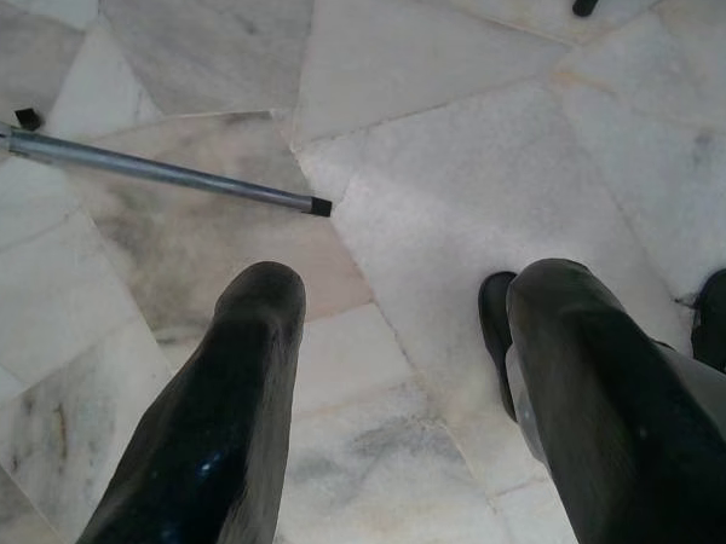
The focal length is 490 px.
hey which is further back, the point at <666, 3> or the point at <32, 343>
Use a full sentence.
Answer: In terms of distance to the camera, between the point at <666, 3> and the point at <32, 343> the larger belongs to the point at <32, 343>.
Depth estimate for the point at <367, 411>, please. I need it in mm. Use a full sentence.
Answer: The point at <367, 411> has a depth from the camera of 621mm.
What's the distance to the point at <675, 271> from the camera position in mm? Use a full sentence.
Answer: The distance between the lens and the point at <675, 271> is 564mm.
